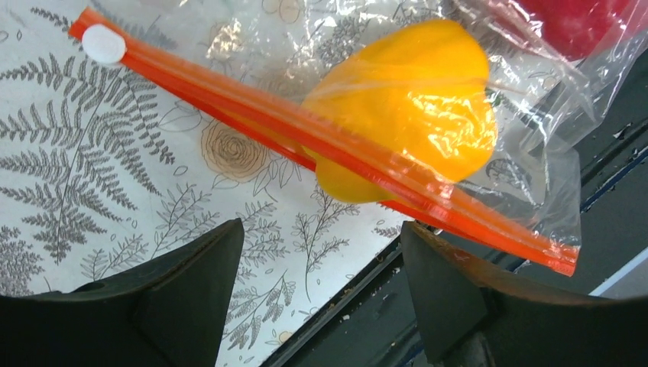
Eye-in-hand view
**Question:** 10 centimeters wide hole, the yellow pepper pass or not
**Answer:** yes

